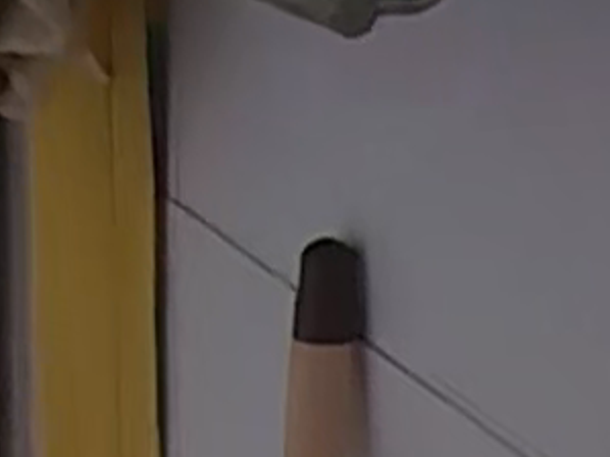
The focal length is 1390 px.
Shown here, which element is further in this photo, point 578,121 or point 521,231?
point 521,231

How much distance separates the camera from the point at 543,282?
2.364 feet

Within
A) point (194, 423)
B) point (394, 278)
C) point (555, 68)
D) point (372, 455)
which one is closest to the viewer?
point (555, 68)

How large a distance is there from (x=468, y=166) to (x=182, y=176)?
0.751 feet

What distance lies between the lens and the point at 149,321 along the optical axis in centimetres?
91.2

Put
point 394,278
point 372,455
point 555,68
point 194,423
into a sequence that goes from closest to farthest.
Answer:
point 555,68 → point 372,455 → point 394,278 → point 194,423

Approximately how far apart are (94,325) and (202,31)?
0.261 m

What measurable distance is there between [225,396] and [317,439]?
24.5cm

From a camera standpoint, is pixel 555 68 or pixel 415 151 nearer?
pixel 555 68

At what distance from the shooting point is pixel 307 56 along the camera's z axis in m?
0.713

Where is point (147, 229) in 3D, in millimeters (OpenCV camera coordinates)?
(-96, 0, 869)

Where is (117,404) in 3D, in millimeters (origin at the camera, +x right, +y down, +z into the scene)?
(-127, 120, 968)

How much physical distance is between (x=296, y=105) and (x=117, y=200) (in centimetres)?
17.5

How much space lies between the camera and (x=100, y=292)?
3.067ft

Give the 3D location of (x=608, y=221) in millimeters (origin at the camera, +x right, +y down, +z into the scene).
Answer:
(149, -3, 671)

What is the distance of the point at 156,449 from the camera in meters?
0.959

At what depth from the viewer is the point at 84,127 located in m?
0.864

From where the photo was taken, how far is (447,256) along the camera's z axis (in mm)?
738

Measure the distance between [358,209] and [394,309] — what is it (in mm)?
64

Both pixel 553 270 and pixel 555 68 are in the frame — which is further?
pixel 553 270

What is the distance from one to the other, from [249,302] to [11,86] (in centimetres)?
18.9

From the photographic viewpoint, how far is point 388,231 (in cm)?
75.3

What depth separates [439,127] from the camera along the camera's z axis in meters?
0.671
